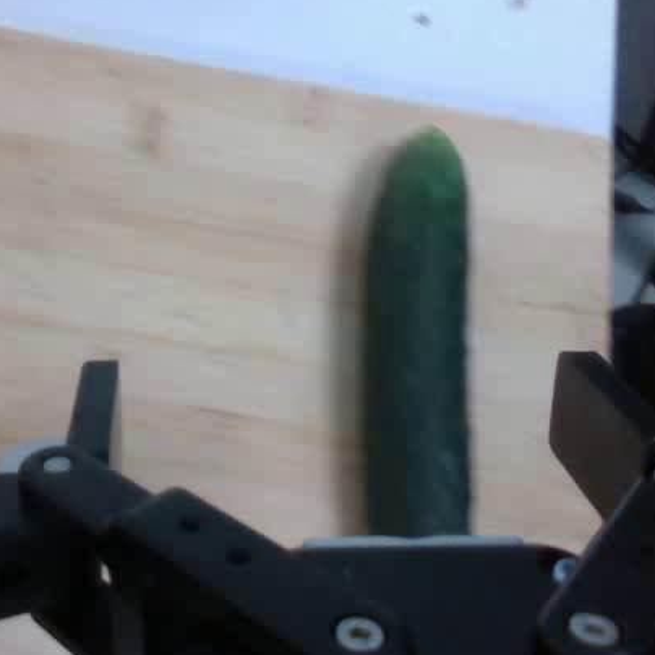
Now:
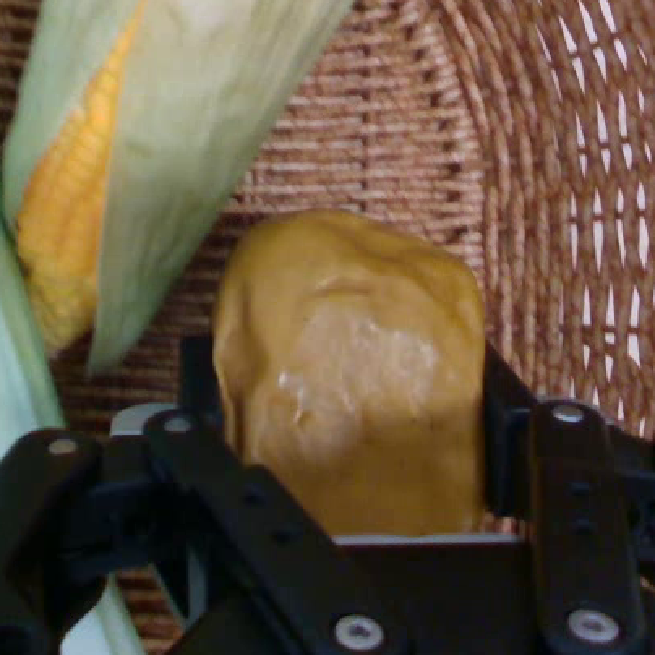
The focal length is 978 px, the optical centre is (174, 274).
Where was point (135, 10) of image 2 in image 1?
out of view
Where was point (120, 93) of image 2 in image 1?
out of view
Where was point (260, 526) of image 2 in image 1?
on the gripper
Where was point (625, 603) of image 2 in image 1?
on the gripper
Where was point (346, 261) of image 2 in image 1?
out of view
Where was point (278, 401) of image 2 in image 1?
out of view
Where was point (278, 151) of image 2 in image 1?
out of view
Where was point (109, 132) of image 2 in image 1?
out of view
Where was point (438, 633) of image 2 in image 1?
on the gripper
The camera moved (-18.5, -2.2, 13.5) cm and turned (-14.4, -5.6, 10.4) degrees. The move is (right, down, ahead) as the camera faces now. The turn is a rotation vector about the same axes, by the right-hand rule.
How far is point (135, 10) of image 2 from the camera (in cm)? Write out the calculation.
In image 1: out of view, so can't triangulate
Estimated depth ≈ 15.9 cm
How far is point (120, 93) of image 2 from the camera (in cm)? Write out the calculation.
In image 1: out of view, so can't triangulate
Estimated depth ≈ 16.7 cm
